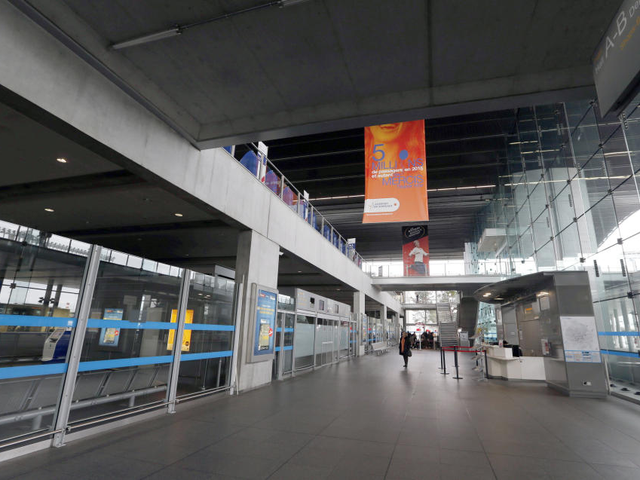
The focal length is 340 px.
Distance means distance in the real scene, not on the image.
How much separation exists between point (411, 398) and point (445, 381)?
335cm

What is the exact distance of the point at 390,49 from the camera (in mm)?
4470

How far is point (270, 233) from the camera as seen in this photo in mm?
9989

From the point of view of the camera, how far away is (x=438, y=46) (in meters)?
4.38

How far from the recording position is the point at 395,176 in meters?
8.03

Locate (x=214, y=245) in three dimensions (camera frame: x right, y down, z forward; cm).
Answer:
(-375, 19, 1221)

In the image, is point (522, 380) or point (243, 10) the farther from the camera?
point (522, 380)

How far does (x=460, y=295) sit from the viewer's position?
96.3ft

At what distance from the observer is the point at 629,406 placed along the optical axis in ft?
22.3

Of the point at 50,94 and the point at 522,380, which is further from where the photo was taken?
the point at 522,380

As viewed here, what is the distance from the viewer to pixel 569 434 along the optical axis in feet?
15.9

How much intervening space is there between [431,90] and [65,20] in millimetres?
4913

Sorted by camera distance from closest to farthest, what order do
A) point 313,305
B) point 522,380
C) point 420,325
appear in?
point 522,380 < point 313,305 < point 420,325

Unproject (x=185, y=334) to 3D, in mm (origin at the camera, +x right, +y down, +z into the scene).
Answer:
(-2530, 1799, 6486)

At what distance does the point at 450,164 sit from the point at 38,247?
17.7 meters

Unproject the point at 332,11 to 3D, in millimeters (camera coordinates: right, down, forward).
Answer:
(157, -2712, 3997)

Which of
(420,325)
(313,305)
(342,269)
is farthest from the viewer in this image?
(420,325)

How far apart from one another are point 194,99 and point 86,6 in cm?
177

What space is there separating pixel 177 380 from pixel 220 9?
5780mm

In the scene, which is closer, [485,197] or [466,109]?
[466,109]

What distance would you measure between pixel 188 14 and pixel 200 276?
4.66 metres

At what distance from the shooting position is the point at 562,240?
1104 cm

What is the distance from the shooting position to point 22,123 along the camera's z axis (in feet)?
18.6
